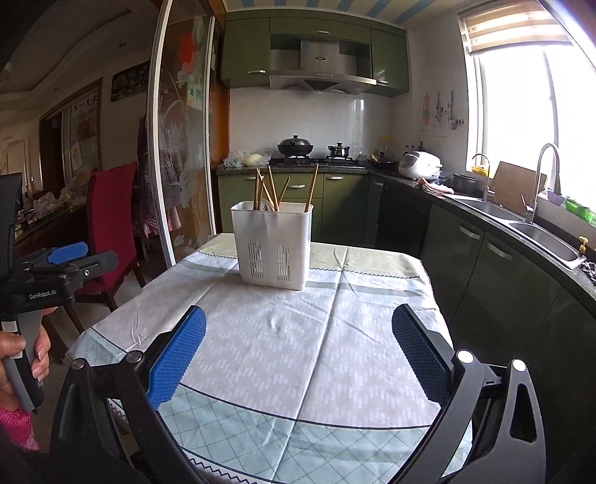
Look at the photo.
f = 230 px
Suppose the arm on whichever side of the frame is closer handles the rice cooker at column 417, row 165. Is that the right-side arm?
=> yes
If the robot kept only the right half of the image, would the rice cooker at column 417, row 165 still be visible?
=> yes
